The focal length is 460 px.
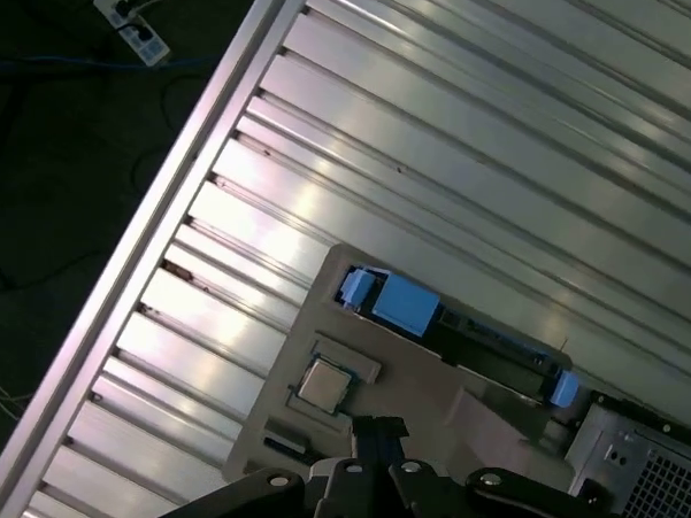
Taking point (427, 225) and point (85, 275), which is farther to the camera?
point (85, 275)

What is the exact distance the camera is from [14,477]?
1.166 ft

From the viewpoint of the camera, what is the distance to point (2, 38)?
1.180 metres

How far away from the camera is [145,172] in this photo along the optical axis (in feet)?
3.945

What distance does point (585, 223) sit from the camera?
37.6cm

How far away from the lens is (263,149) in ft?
1.241

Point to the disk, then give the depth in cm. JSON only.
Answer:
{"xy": [405, 306], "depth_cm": 20.9}

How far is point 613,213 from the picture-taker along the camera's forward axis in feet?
1.237

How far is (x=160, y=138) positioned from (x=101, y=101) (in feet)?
0.605

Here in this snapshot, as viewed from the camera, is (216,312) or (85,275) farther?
(85,275)

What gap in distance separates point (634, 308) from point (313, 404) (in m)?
0.275

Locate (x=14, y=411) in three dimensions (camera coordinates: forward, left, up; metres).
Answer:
(1.177, 0.867, -0.401)

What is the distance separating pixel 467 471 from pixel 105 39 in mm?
1331

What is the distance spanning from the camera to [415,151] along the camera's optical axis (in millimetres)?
376

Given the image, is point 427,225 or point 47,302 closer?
point 427,225

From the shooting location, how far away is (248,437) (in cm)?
35.3

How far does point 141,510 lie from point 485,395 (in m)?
0.288

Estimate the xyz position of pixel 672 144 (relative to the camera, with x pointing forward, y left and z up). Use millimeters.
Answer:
(381, -276, 97)
